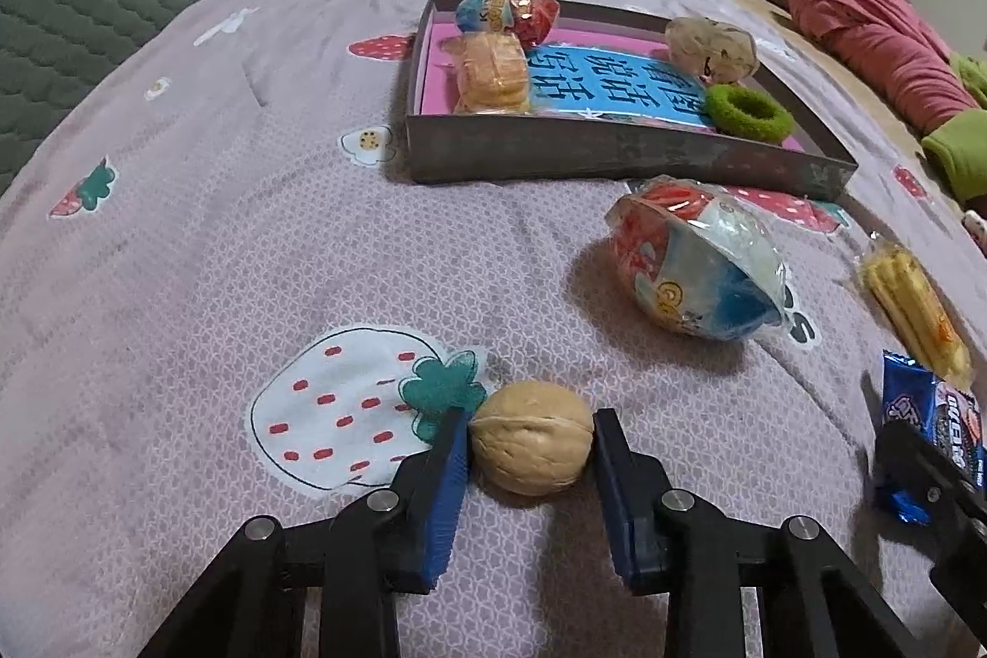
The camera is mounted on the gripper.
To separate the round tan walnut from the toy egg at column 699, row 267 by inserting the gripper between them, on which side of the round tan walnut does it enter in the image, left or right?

Right.

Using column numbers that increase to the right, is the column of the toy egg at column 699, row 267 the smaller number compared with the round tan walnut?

No.

